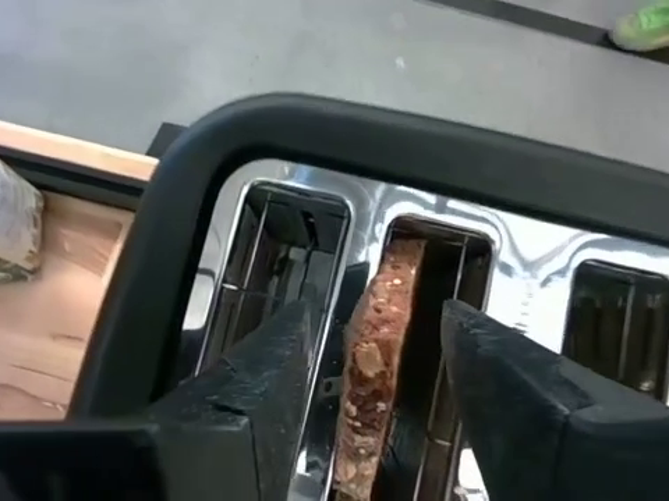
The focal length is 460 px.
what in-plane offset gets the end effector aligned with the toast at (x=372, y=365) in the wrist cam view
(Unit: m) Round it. left by 0.00 m and down by 0.02 m
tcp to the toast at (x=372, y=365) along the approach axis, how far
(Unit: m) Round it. 0.01 m
